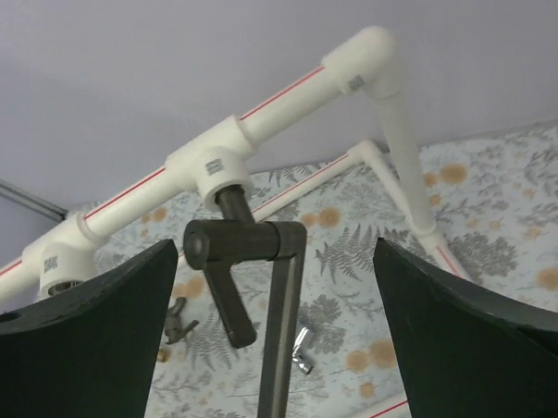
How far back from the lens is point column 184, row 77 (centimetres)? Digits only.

55.5

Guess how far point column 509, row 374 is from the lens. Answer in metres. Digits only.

0.066

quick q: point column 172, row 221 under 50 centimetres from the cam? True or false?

false

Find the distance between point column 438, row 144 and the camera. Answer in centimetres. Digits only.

61.9

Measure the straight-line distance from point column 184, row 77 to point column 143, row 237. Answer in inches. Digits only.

16.1

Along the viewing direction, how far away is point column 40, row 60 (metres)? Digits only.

0.546

